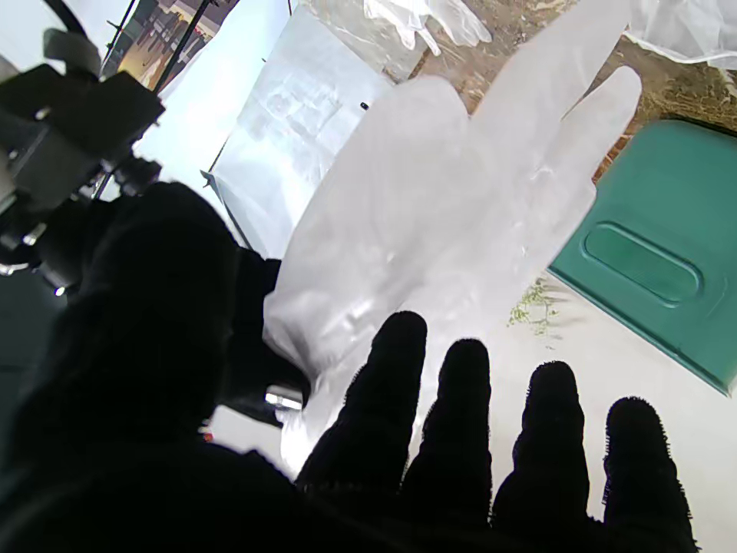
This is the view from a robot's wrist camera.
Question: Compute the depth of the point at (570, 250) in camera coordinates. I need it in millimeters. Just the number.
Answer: 294

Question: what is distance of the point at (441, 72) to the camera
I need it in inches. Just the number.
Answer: 23.2

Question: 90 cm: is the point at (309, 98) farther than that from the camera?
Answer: Yes

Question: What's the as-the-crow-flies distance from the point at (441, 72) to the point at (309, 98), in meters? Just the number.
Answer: 1.756

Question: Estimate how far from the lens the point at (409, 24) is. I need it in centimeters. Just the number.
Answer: 46.4

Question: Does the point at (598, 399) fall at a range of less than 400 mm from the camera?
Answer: No

